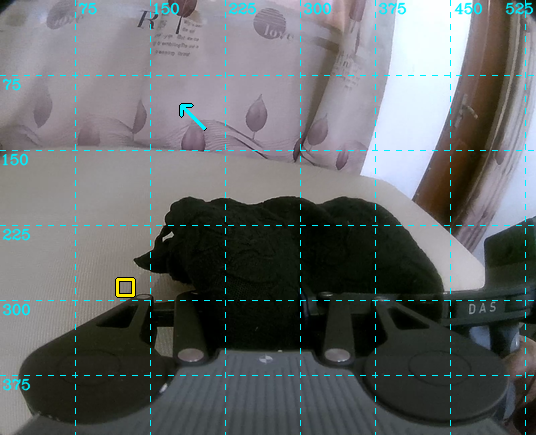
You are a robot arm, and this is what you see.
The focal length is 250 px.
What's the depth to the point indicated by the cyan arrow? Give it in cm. 49.5 cm
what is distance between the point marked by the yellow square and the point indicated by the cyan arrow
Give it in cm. 43.5 cm
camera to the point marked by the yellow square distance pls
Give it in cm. 21.7 cm
